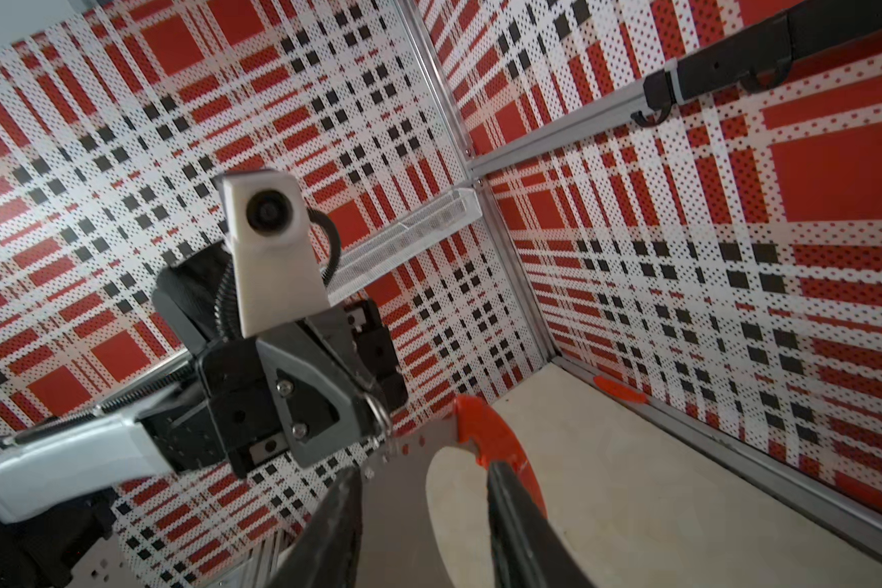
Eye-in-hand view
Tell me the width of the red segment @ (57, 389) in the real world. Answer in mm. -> 70 mm
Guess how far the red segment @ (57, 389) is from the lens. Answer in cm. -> 62.0 cm
